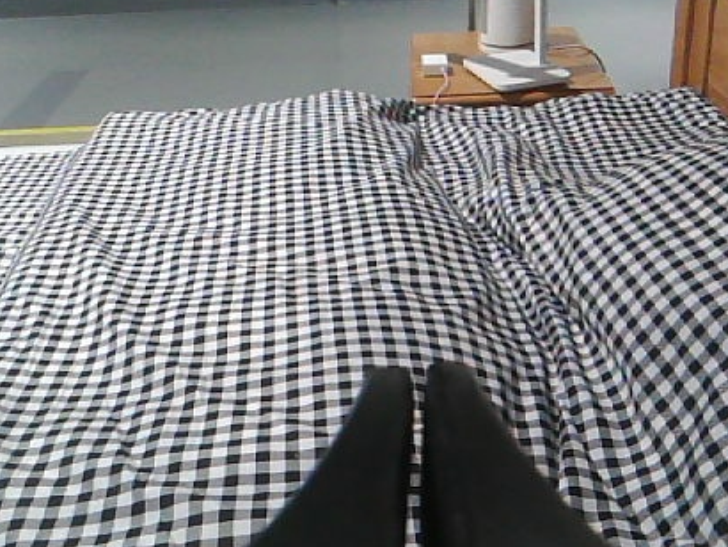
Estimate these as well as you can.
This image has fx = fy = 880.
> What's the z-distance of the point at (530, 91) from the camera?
67.1 in
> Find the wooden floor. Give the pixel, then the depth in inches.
not found
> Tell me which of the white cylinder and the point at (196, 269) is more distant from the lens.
the white cylinder
